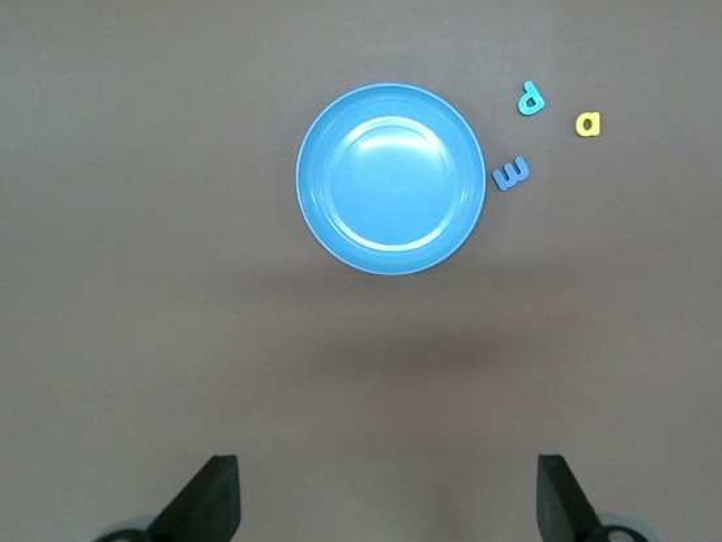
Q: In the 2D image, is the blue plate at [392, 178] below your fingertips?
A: No
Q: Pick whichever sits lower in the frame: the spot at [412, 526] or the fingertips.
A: The spot at [412, 526]
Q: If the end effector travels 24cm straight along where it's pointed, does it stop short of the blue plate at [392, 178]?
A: Yes
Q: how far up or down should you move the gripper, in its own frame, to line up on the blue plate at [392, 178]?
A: Up by 13.2cm
